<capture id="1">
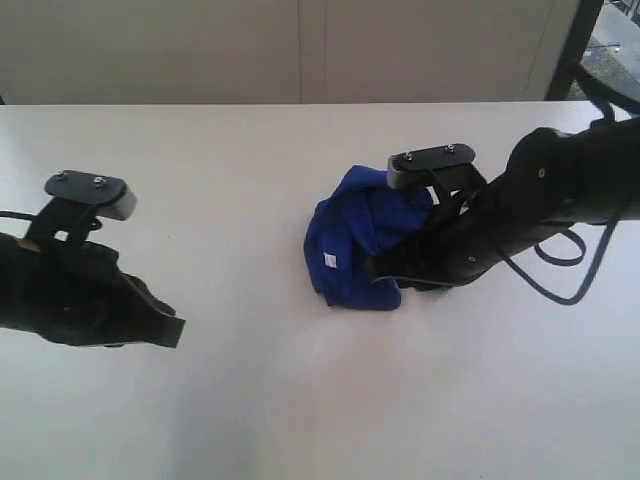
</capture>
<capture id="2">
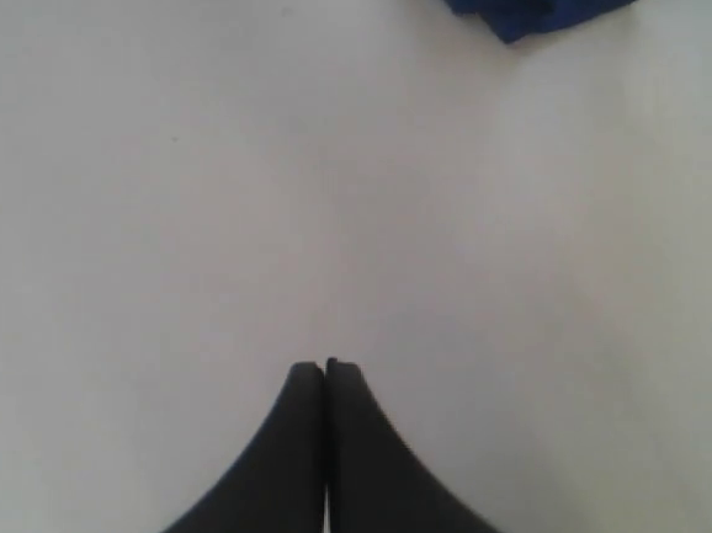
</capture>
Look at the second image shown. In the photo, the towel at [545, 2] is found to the right of the gripper.
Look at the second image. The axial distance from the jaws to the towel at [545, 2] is 0.168 m.
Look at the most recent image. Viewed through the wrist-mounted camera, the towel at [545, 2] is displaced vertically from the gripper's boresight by 0.078 m up.
